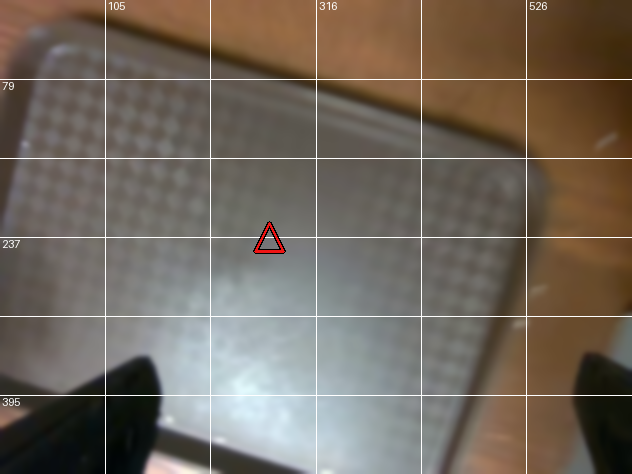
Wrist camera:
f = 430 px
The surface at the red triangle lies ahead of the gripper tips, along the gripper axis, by 22.6 cm.
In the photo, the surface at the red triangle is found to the left of the gripper.
